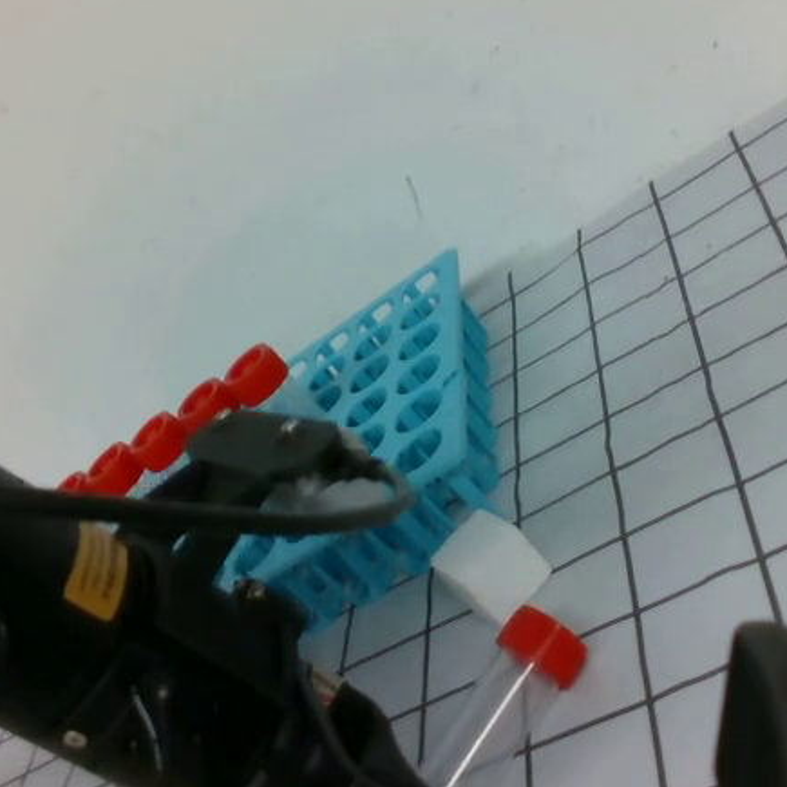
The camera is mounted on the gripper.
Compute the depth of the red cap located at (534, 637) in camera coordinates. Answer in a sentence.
It's 37.0 centimetres away.
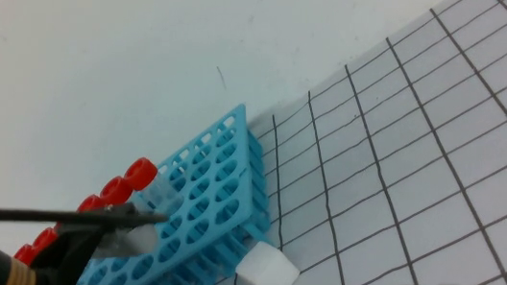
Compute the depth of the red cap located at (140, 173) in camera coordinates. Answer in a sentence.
It's 48.4 centimetres away.
